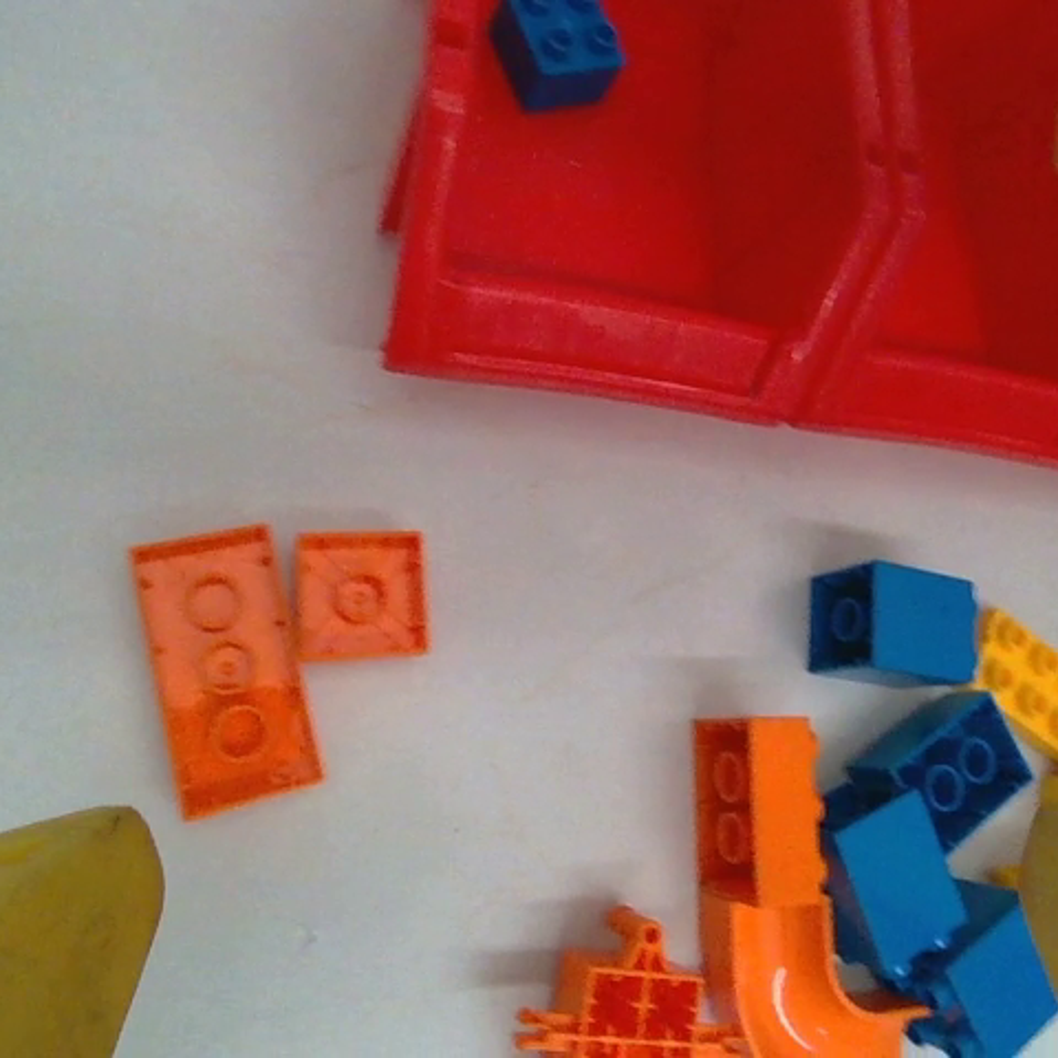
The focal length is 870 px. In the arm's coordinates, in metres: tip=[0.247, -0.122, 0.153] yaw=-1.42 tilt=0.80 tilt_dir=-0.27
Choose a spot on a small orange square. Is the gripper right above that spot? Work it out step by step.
Small orange square: pixel (360, 578)
Going straight down, the gripper lands at: (371, 803)
Offset right in the picture ≈ -0.007 m
Offset up in the picture ≈ 0.056 m
Picture right, in the arm's axes = (cos(yaw), sin(yaw)) = (cos(-1.42), sin(-1.42)) = (0.150, -0.989)
Picture up, in the arm's axes = (-sin(yaw), cos(yaw)) = (0.989, 0.150)
Move = offset right * picture right + offset up * picture up = -0.007 * (0.150, -0.989) + 0.056 * (0.989, 0.150) = (0.054, 0.015) m
New position = tip + move = (0.247, -0.122) + (0.054, 0.015) = (0.301, -0.107) m
Distance to move = sqrt(0.054^2 + 0.015^2) = 0.056 m
Lined up (within 0.02 m)? 0.056 >= 0.02, so no
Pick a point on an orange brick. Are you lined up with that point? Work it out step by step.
Orange brick: pixel (243, 743)
Going straight down, the gripper lands at: (371, 803)
Offset right in the picture ≈ -0.031 m
Offset up in the picture ≈ 0.014 m
Picture right, in the arm's axes = (cos(yaw), sin(yaw)) = (cos(-1.42), sin(-1.42)) = (0.150, -0.989)
Picture up, in the arm's axes = (-sin(yaw), cos(yaw)) = (0.989, 0.150)
Move = offset right * picture right + offset up * picture up = -0.031 * (0.150, -0.989) + 0.014 * (0.989, 0.150) = (0.009, 0.033) m
New position = tip + move = (0.247, -0.122) + (0.009, 0.033) = (0.256, -0.089) m
Distance to move = sqrt(0.009^2 + 0.033^2) = 0.034 m
Lined up (within 0.02 m)? 0.034 >= 0.02, so no
